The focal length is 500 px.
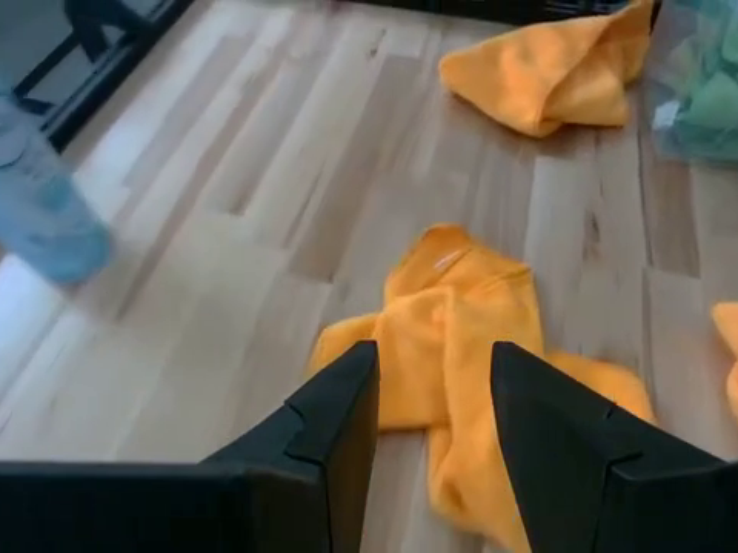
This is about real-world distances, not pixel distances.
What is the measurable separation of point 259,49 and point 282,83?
67 millimetres

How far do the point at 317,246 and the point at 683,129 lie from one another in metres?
0.329

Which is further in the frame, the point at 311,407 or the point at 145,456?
the point at 145,456

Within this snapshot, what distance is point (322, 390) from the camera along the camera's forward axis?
0.079m

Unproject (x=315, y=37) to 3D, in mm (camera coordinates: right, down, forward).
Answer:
(-57, -258, 542)

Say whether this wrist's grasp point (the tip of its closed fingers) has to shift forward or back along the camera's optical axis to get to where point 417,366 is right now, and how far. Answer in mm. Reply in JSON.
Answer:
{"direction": "forward", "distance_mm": 194}

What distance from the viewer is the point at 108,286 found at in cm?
37.5

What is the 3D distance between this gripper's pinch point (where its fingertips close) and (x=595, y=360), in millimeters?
254

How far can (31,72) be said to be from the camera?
1.978 meters

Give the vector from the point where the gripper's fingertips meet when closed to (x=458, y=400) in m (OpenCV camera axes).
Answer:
(0.033, 0.047, 0.157)

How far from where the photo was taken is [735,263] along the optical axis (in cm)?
36.4

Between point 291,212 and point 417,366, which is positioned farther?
point 291,212

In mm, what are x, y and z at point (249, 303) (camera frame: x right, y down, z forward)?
(-85, 19, 363)

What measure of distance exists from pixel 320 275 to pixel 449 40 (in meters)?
0.325

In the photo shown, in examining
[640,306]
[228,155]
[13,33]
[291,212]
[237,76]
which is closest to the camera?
[640,306]

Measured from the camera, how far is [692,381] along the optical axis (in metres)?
0.316

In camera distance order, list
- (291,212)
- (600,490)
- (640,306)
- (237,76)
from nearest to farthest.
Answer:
1. (600,490)
2. (640,306)
3. (291,212)
4. (237,76)

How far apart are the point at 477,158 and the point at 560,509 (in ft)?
1.293

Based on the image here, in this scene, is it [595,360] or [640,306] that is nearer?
[595,360]

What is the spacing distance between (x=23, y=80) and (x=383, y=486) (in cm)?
229.3

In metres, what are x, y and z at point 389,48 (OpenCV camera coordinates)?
(0.022, -0.242, 0.528)

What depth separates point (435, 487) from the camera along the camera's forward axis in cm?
27.3

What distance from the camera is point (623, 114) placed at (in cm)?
44.0

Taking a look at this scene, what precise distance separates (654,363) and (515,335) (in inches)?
4.08

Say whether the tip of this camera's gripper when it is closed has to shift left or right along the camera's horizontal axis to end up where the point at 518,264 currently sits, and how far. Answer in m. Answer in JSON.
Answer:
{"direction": "right", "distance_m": 0.093}

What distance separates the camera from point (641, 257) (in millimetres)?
371

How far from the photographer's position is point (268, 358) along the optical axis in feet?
1.110
